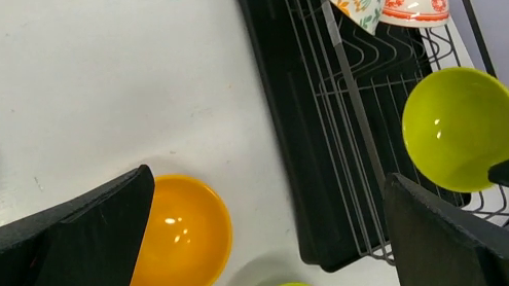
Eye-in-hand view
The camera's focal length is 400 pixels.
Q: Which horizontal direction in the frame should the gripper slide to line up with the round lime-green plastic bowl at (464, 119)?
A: right
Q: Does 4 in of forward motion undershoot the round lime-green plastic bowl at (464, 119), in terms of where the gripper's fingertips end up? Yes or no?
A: Yes
